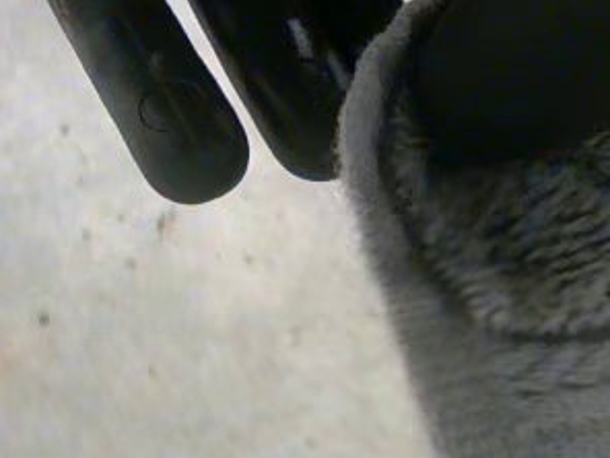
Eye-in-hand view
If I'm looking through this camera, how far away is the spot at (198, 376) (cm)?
54.6 cm

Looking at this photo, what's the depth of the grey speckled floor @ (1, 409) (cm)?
54.7 cm

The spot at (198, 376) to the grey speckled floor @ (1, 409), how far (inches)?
4.9 in

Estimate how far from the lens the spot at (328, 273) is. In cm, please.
57.3 cm

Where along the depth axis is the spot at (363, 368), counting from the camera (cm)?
53.9 cm

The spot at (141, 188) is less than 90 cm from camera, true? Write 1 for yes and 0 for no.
1

